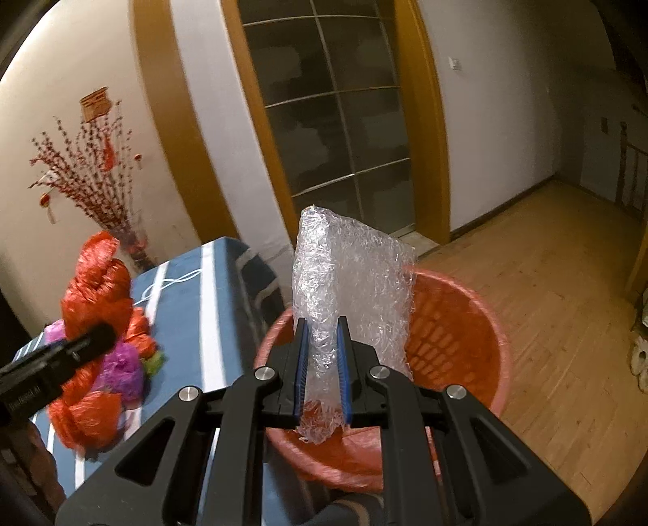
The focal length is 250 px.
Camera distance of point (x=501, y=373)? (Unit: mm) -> 175 mm
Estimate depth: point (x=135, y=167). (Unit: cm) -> 69.8 cm
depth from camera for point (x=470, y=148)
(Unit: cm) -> 132.3 cm
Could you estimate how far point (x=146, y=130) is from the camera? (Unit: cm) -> 65.3 cm
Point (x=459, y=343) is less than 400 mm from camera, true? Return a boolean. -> true
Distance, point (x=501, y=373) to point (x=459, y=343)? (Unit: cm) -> 12.2 cm
